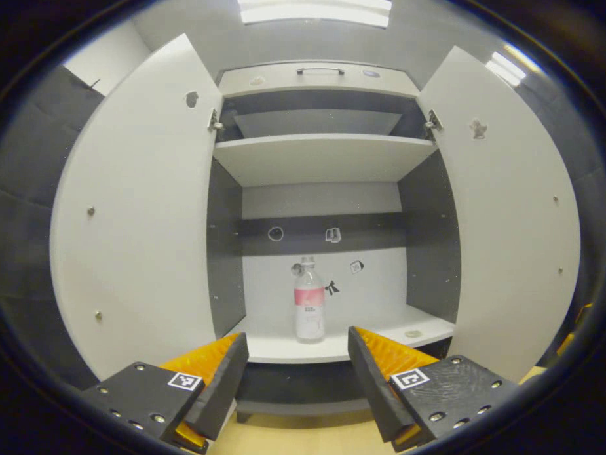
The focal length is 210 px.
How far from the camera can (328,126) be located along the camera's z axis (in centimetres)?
51.7

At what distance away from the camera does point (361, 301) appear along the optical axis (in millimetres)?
536

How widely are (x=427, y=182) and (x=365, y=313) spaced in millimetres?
426

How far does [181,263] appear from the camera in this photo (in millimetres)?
253

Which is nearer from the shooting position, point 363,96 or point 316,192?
point 363,96

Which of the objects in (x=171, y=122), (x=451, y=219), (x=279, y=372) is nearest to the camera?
(x=171, y=122)

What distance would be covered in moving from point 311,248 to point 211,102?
0.47 m

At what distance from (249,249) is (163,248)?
13.08 inches

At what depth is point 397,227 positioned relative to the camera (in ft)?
1.86

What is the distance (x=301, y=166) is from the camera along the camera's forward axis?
487mm

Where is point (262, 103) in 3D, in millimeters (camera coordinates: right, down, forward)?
(-95, -345, 424)

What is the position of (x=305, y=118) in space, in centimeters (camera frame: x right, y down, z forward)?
(1.1, -32.9, 48.8)

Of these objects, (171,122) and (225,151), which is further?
(225,151)

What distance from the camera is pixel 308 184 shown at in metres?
0.58

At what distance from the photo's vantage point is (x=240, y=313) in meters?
0.47

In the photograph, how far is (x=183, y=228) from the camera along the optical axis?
0.866 feet

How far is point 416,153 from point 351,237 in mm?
301
